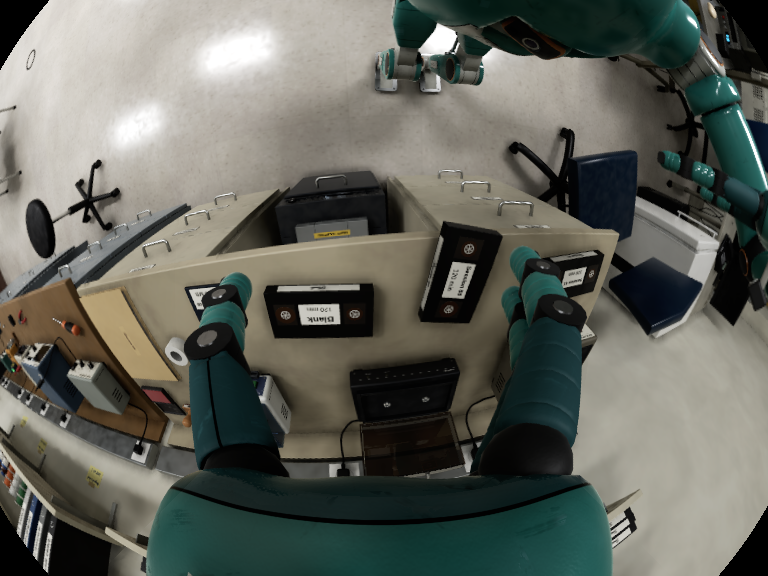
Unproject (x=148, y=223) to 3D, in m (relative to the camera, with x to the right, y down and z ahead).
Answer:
(-0.977, -0.268, 0.775)

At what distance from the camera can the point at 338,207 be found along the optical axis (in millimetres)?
768

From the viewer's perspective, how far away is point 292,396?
24.06 inches

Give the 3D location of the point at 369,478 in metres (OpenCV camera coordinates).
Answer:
(-0.002, 0.030, 0.035)

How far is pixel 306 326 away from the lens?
460 mm

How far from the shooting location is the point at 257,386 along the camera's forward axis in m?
0.51

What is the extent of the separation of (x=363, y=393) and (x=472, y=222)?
1.428 ft

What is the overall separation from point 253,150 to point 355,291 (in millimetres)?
1060

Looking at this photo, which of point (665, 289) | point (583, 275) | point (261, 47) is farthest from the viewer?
point (261, 47)

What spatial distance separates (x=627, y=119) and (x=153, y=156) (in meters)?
2.97

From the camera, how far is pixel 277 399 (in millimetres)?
551

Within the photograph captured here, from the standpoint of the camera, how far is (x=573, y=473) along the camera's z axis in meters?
0.52

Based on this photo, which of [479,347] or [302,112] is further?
[302,112]

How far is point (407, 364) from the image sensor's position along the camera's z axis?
58.4cm

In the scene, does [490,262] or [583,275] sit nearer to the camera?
[490,262]

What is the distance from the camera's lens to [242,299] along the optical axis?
113 millimetres

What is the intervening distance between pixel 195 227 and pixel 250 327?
482 millimetres

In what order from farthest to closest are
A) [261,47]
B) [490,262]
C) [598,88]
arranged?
[598,88] → [261,47] → [490,262]

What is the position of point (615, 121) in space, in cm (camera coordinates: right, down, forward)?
(154.4, -111.0, 103.7)

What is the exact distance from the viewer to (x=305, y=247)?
1.344 feet

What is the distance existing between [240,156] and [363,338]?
1.10 meters

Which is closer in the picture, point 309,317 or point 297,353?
point 309,317

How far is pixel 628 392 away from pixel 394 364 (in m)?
1.02
